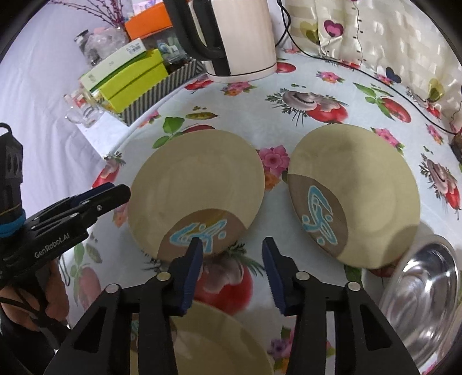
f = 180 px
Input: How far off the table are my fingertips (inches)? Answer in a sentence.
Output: The fingertips are 0.8 inches off the table.
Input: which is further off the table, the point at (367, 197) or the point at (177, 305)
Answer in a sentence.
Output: The one that's higher is the point at (177, 305).
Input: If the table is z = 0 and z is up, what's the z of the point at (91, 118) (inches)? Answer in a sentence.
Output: The point at (91, 118) is 0.7 inches above the table.
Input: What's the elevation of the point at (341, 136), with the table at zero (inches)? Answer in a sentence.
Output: Measured up from the table, the point at (341, 136) is at 0.7 inches.
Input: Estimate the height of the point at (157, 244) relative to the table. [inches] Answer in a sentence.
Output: Measured up from the table, the point at (157, 244) is at 0.6 inches.
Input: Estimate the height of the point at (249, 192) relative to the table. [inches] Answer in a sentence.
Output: Measured up from the table, the point at (249, 192) is at 0.6 inches.
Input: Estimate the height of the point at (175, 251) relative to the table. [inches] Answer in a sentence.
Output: The point at (175, 251) is 0.7 inches above the table.
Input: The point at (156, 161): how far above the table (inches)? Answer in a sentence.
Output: Relative to the table, the height of the point at (156, 161) is 0.7 inches.
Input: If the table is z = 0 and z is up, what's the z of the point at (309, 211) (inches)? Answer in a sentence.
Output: The point at (309, 211) is 0.7 inches above the table.
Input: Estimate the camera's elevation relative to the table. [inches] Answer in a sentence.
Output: The lens's height over the table is 5.9 inches.
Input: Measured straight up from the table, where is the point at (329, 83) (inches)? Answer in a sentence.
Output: The point at (329, 83) is 0.0 inches above the table.
